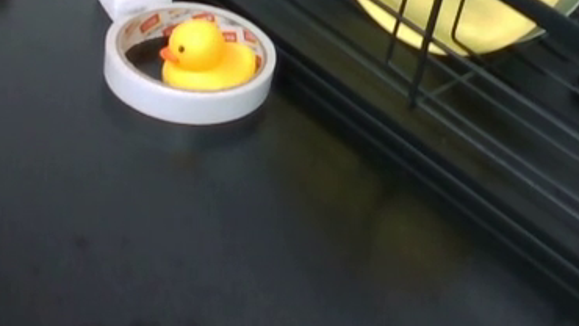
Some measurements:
Question: Is the tape roll under 4 cm across?
1: Yes
2: No
Answer: 2: No

Question: To be centred horizontally in the shot, must the tape roll move to the right or to the left?
1: right
2: left
Answer: 1: right

